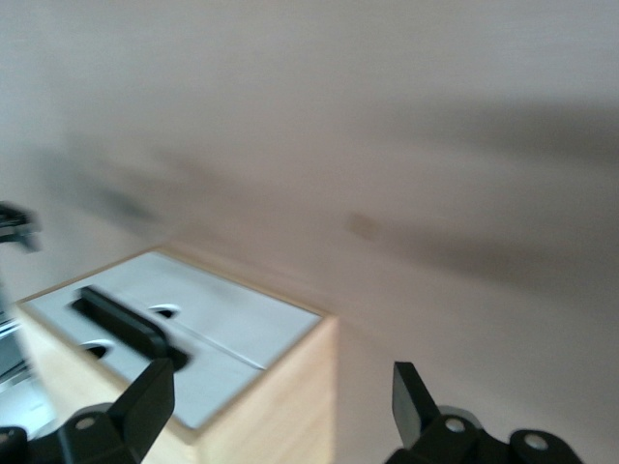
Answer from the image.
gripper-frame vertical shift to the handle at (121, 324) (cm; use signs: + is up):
-6.1
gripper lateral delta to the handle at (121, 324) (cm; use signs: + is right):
-18.6
